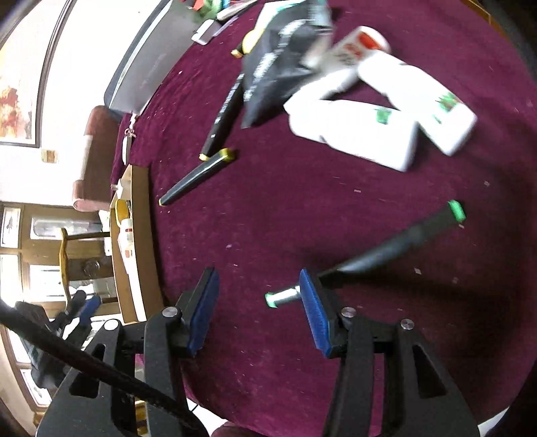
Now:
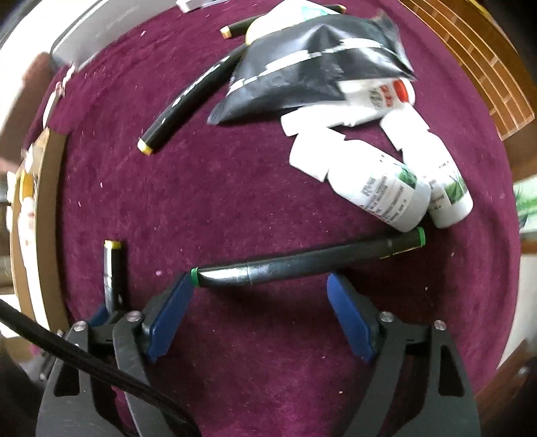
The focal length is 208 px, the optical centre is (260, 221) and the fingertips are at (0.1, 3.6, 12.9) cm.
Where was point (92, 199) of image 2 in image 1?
[177, 206]
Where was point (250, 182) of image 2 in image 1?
[281, 161]
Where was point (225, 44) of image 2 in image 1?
[239, 63]
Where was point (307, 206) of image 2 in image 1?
[324, 167]
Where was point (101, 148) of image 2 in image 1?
[177, 169]
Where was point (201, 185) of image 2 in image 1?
[249, 174]
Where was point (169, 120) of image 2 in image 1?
[218, 135]
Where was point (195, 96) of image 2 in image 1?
[232, 111]
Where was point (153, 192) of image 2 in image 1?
[219, 188]
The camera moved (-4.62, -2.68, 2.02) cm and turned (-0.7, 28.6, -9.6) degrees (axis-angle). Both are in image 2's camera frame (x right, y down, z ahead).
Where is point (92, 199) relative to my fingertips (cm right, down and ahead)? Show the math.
Same point in image 1: (177, 206)
Lens distortion: too large to triangulate
Depth ~ 15.1 cm
Right of the camera ~ -16.2 cm
Down from the camera ~ -2.1 cm
From the fingertips = (right, down, depth) - fingertips = (-16.2, -2.1, 15.1) - (0.1, 3.6, 12.9) = (-16.3, -5.7, 2.2) cm
Would closing now pinch that exact spot? no
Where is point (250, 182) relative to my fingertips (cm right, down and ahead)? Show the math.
Same point in image 1: (281, 161)
Lens distortion: small
With the camera's turn undone = (281, 161) rotated by (0.7, -28.6, 9.6) degrees = (184, 150)
Disparity in x = 184 - 250 = -66 px
Pixels from centre = 184 - 260 = -76 px
Depth = (focal length * move right - pixels from centre * move ahead) / disparity = (208 * (-4.62) - (-76) * 2.02) / (-66) = (-960.96 - (-153.52)) / (-66) = -807.44 / (-66) = 12.2 cm
Right of the camera = (x - centre x) * depth / focal length = (250 - 260) * 12.2 / 208 = -0.6 cm
Down from the camera = (y - centre y) * depth / focal length = (182 - 221) * 12.2 / 208 = -2.3 cm
From the fingertips = (right, down, depth) - fingertips = (-0.6, -2.3, 12.2) - (0.1, 3.6, 12.9) = (-0.7, -5.9, -0.7) cm
Would closing now pinch that exact spot? no
